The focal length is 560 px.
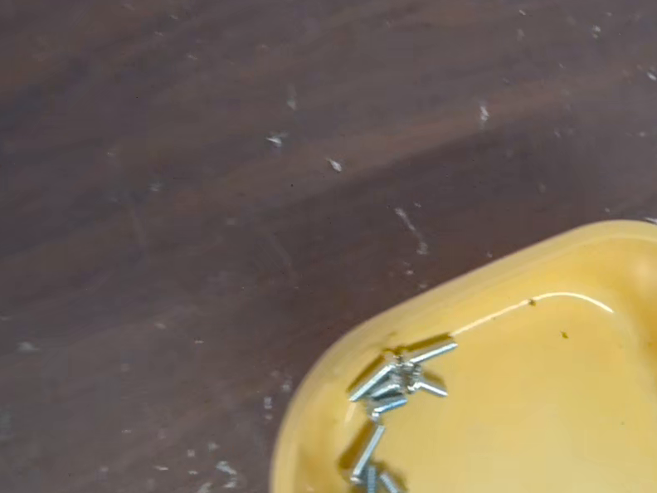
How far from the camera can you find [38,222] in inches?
9.65

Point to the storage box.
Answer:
(575, 482)

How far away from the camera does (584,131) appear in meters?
0.237

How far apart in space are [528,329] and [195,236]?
14.2cm

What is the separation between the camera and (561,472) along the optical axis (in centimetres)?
21.6

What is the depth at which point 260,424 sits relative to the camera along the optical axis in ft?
0.751

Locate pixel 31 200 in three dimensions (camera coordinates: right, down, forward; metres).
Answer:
(-0.110, -0.015, 0.246)

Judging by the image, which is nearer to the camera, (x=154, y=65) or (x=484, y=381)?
(x=484, y=381)

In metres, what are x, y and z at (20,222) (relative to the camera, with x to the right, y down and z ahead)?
(-0.113, -0.007, 0.245)

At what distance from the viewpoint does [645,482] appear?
0.213 metres

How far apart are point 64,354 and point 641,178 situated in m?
0.249

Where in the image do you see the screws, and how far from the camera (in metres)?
[396, 378], 0.222 metres

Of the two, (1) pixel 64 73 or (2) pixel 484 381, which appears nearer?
(2) pixel 484 381

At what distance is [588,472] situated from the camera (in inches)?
8.48

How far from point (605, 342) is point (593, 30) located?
0.439ft

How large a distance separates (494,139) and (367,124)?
0.183 feet

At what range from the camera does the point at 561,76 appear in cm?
24.1

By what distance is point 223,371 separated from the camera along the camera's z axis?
0.233 meters
